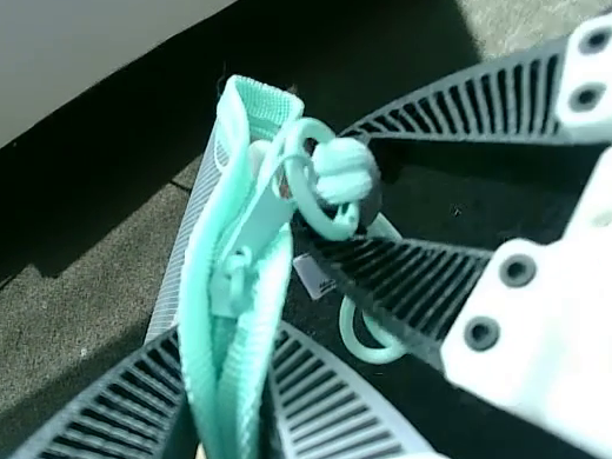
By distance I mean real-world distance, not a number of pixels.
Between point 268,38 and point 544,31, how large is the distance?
0.438 ft

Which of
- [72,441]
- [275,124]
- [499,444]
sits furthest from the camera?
[499,444]

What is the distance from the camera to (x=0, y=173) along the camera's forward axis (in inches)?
10.84

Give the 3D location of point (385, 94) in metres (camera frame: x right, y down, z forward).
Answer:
(0.039, -0.066, 0.266)

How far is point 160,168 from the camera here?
0.269 m

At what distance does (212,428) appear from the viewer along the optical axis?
9.9 cm

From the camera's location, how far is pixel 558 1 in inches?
10.68

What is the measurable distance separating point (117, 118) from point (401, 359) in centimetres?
18.6

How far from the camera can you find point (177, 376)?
10.1cm

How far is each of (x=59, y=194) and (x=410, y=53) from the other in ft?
0.629

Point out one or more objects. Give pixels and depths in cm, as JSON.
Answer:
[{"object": "pouch", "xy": [245, 243], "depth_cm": 11.1}]

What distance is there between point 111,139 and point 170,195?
0.046 metres

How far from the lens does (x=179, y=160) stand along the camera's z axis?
0.883 feet

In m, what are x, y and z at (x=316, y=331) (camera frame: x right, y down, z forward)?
(0.004, 0.046, 0.241)

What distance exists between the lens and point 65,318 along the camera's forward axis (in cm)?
25.3

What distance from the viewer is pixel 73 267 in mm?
259

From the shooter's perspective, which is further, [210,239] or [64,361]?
[64,361]

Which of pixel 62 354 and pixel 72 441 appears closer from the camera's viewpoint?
pixel 72 441
